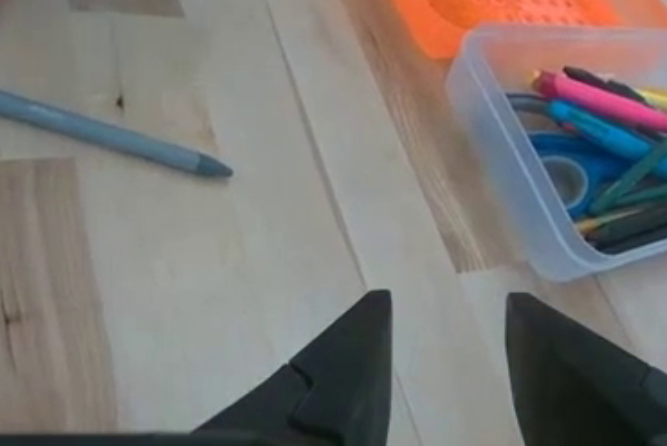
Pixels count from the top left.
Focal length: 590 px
What two moves in the plane perpendicular to the gripper's axis would put the TCP in line with the grey pen located at (2, 102)? I need it in mm. Tell me briefly.
Go 150 mm to the left and 20 mm up.
Measured only along the gripper's pointing direction, how far away from the fingertips is the grey pen located at (2, 102)? I need it in mm. Tell me briefly.
Close to 110 mm.
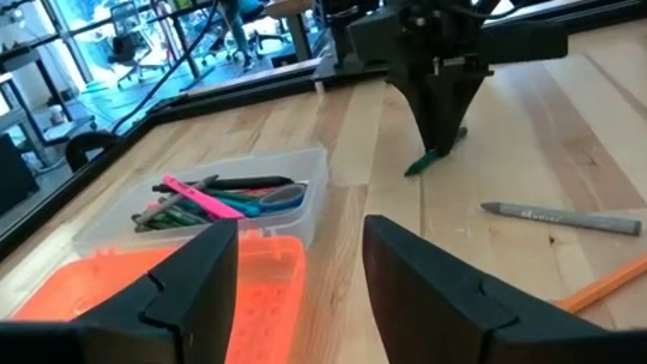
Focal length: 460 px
Measured only along the gripper's pointing direction, how far away from the fingertips is the grey crayon located at (616, 225)? I need it in mm. Tell me briefly.
Close to 141 mm.
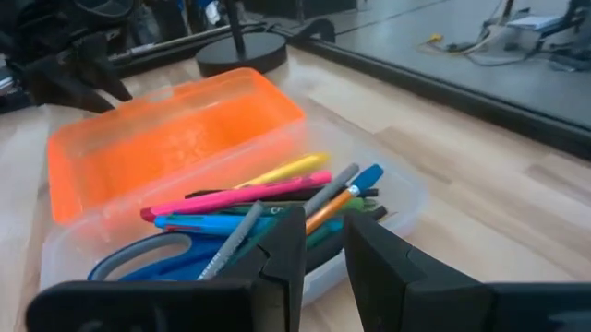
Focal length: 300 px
Measured only along the gripper's pointing direction, how far away from the fingertips is the blue-handled scissors? I need it in mm. Tell me briefly.
Close to 57 mm.
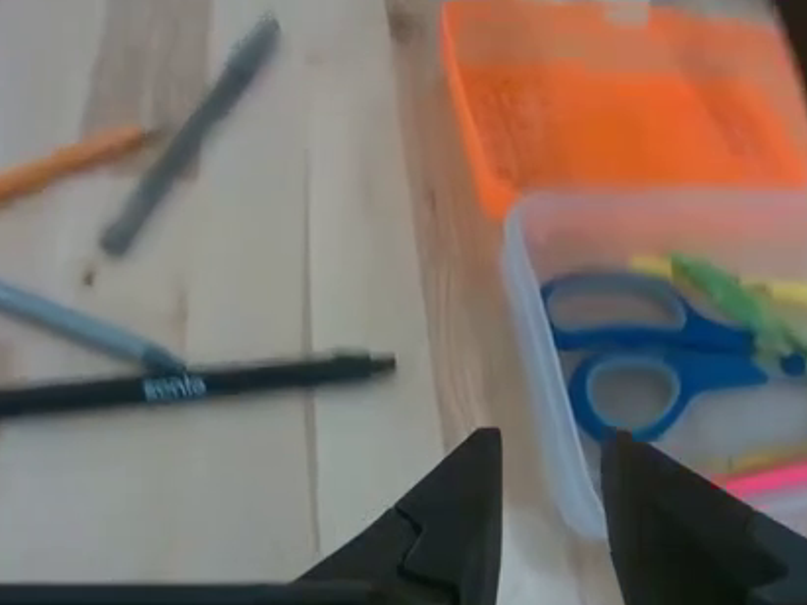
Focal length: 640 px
Measured only along the gripper's pointing direction, how far away from the fingertips is the grey pen located at (258, 46)? I need it in mm. Tell me briefly.
Close to 243 mm.
